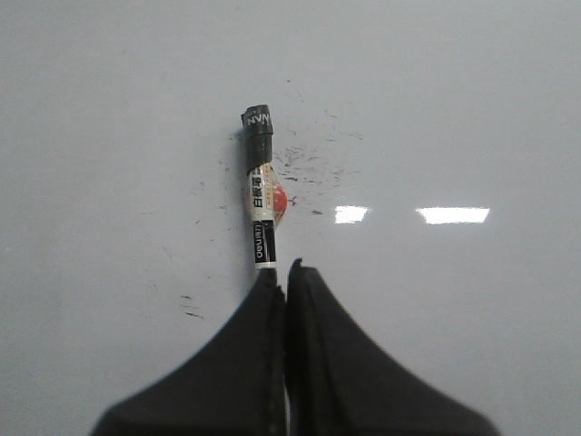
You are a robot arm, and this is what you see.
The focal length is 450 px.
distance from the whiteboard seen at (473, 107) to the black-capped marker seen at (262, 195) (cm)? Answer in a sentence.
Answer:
The distance separating the whiteboard seen at (473, 107) and the black-capped marker seen at (262, 195) is roughly 16.8 cm.
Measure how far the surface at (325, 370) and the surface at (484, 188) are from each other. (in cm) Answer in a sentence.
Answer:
The estimated distance from the surface at (484, 188) to the surface at (325, 370) is 28.6 cm.
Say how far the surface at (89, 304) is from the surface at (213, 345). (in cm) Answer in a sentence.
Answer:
The vector from the surface at (89, 304) to the surface at (213, 345) has a length of 28.0 cm.
